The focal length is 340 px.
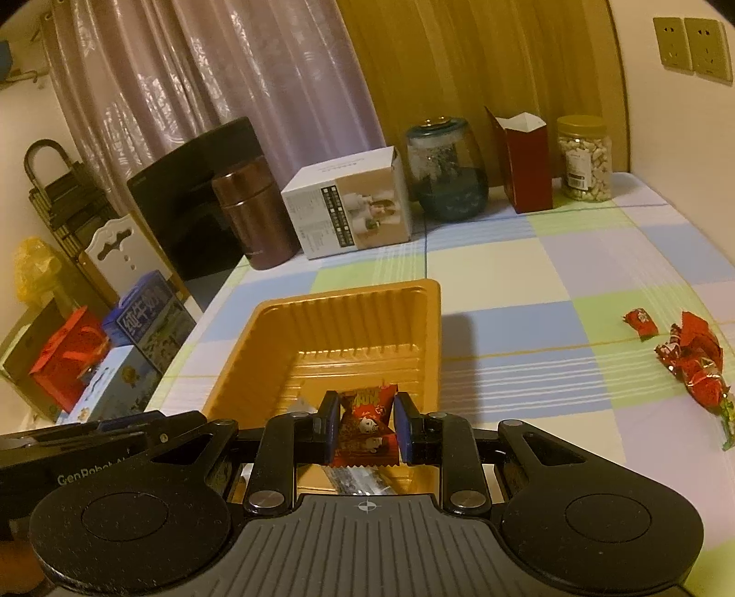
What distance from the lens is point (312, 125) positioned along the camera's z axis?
1.35 metres

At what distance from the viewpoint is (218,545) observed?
43mm

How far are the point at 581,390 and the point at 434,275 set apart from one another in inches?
9.96

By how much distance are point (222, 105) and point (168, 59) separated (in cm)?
41.5

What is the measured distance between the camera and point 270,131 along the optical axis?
1378mm

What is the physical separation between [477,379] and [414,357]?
76 mm

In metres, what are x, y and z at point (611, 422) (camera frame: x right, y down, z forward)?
(0.205, 0.087, 0.223)

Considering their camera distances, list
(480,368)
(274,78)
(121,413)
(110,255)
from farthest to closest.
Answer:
(274,78), (110,255), (121,413), (480,368)

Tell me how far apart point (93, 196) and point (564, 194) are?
8.113 feet

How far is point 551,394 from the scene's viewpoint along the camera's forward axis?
267 millimetres

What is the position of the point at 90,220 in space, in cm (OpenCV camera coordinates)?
(-175.3, -62.3, 160.4)

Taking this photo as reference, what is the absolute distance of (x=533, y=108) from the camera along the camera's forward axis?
49.1 cm

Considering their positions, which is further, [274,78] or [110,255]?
[274,78]

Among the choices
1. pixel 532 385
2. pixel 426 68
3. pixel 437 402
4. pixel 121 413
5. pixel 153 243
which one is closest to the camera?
pixel 437 402

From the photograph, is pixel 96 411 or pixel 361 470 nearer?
pixel 361 470

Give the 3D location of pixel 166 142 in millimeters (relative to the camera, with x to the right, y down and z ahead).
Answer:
(-1030, -914, 1392)

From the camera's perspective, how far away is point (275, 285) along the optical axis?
0.56m

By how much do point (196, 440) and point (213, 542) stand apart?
0.136 ft

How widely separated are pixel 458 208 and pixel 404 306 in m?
0.26

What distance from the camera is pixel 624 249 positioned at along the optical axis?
1.204ft

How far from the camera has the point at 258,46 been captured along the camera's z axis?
43.13 inches

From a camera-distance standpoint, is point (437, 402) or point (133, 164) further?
point (133, 164)

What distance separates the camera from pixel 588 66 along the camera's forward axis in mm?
402
